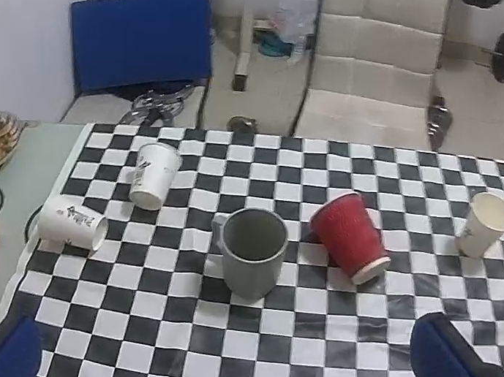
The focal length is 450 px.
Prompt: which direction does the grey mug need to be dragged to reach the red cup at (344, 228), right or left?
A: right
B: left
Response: A: right

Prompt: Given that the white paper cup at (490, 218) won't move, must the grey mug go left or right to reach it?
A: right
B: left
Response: A: right

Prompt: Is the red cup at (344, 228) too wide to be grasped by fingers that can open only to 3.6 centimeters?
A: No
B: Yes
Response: B: Yes

